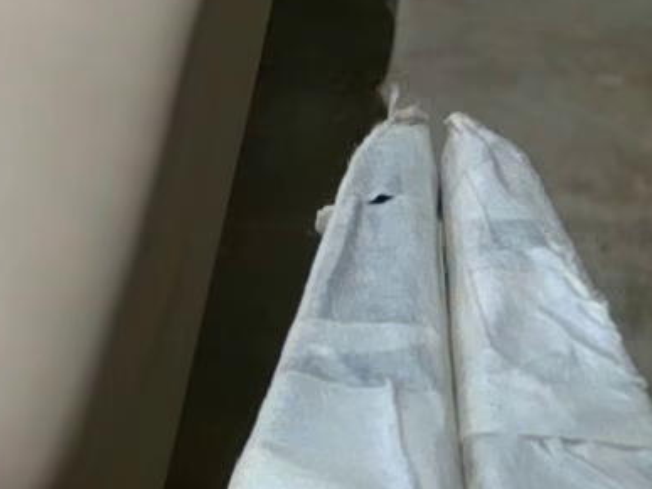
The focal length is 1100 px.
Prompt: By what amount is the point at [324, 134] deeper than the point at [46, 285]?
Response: 27.4 inches

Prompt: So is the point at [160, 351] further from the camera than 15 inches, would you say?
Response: Yes

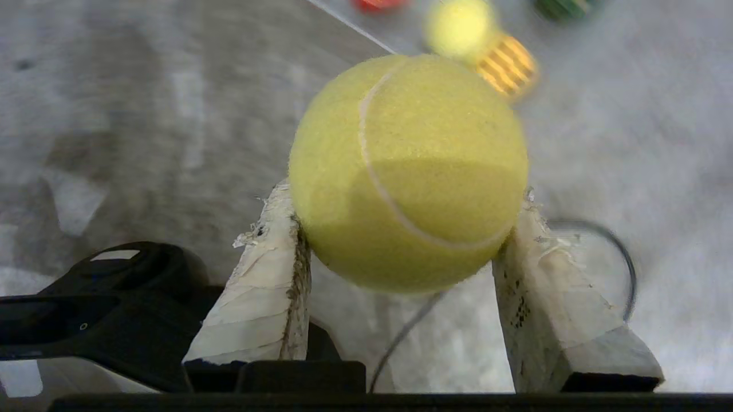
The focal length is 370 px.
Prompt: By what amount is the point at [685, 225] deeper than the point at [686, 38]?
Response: 2.7 inches

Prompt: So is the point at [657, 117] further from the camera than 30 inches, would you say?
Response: No

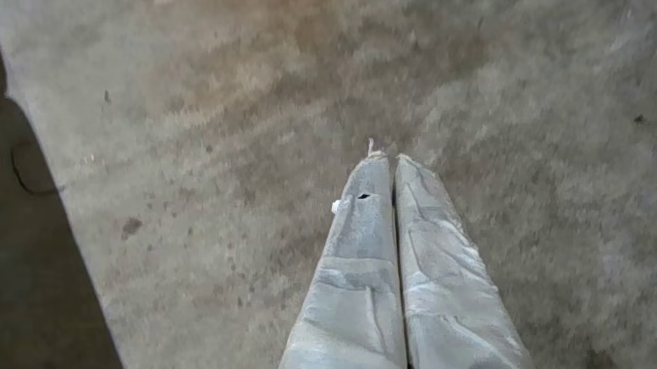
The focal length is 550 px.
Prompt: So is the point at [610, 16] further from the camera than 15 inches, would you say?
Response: Yes

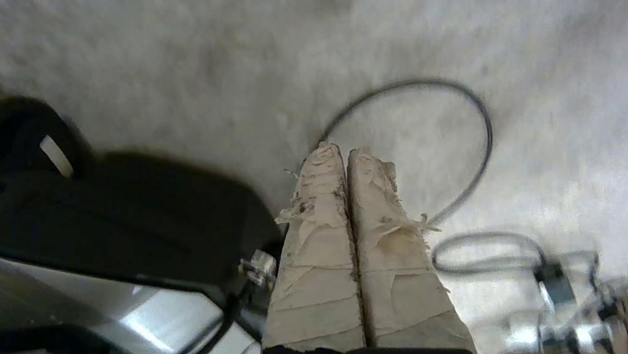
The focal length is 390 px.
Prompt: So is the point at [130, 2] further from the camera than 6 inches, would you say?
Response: Yes

